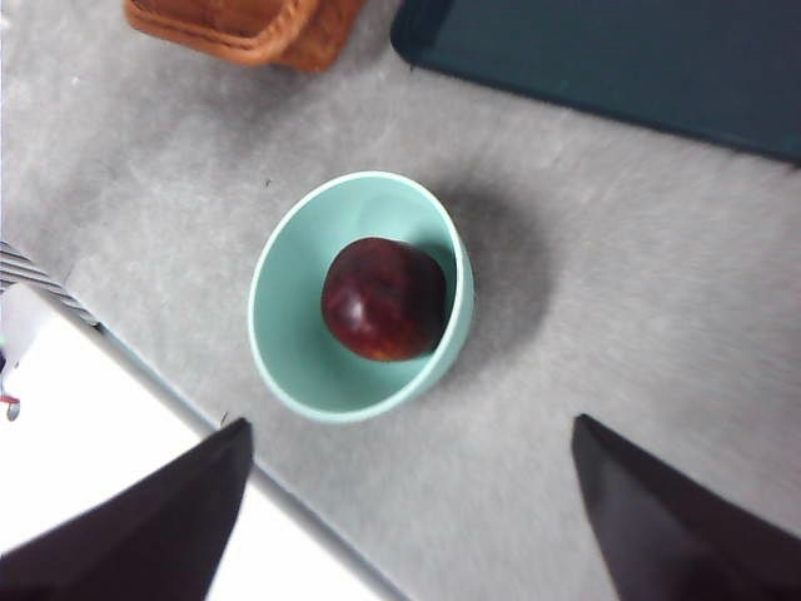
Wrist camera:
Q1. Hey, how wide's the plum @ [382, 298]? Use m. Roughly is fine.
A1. Close to 0.06 metres.

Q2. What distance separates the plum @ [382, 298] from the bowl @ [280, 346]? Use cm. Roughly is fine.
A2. They're about 7 centimetres apart.

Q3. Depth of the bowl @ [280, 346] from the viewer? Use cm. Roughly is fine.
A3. That's 29 centimetres.

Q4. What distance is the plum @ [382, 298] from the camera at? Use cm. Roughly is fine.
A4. Close to 25 centimetres.

